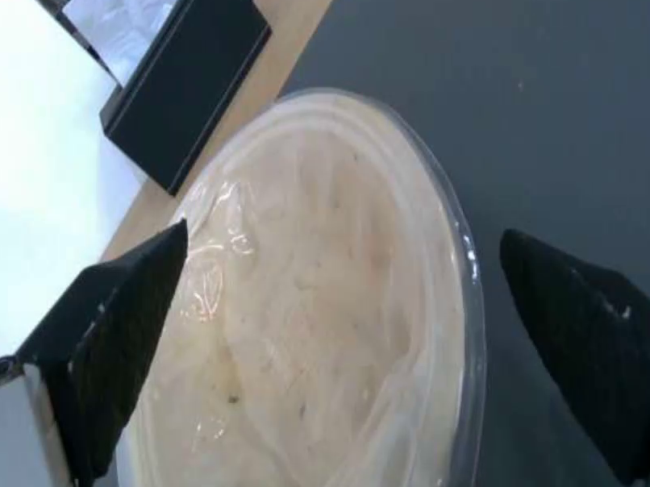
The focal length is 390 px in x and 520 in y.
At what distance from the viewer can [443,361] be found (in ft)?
0.319

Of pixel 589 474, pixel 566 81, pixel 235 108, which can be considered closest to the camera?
pixel 589 474

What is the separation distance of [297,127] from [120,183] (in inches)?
18.94

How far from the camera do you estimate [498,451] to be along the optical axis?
0.147m

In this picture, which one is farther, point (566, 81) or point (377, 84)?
point (377, 84)

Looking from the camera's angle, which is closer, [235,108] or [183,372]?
[183,372]

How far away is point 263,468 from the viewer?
0.553 feet

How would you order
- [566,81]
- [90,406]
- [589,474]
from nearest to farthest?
[90,406] < [589,474] < [566,81]

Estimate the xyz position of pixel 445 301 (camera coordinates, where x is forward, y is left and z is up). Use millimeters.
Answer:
(101, -31, -11)

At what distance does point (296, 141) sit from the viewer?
0.200 m

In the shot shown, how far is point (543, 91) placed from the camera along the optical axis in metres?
0.198

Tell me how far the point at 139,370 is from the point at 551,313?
107mm

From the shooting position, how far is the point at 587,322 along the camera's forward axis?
0.303 ft

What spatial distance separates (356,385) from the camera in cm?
16.4

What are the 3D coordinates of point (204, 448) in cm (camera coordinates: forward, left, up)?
(17.5, 5.5, -7.0)

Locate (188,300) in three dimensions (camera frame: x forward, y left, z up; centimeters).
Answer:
(22.5, 7.9, -2.5)

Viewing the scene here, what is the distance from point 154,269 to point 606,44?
21.3 centimetres

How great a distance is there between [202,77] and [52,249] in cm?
31.3

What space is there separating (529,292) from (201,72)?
0.419 metres

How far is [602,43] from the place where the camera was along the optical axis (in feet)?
0.619

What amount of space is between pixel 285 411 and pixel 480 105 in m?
0.162

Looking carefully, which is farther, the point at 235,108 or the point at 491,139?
the point at 235,108

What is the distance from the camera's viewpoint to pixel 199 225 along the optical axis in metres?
0.234
